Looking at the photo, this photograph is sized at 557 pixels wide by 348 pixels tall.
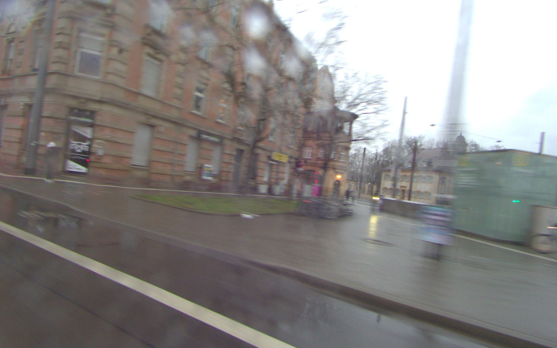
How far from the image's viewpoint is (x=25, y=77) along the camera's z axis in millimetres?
16039

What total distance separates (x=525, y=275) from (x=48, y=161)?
637 inches

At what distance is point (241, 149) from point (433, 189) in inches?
1864

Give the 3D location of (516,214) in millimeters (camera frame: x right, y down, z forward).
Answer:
(10765, 1776, 13541)

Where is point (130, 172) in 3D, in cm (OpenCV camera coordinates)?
(-818, -6, 1670)

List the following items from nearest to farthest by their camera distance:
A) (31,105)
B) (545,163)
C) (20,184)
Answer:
(20,184) → (545,163) → (31,105)

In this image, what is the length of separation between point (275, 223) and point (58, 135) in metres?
12.0

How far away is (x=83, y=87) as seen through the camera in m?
14.8

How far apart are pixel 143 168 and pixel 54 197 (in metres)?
7.84

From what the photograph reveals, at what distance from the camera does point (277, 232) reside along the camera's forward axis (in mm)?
8541

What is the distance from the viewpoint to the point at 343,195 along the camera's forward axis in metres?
45.1

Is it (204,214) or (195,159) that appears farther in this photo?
(195,159)

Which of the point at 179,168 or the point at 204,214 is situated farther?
the point at 179,168

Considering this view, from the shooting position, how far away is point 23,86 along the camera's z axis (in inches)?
635

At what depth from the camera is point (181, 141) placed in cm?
1955

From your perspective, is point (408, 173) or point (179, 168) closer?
point (179, 168)

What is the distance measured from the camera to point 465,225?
15.7 metres

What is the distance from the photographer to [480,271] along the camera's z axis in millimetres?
6612

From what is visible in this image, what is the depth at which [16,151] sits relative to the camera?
623 inches

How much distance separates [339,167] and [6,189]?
37.9 m

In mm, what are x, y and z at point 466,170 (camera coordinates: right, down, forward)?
(10061, -184, 16072)

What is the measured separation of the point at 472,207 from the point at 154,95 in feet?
60.3

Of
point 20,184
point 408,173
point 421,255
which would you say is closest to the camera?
point 421,255
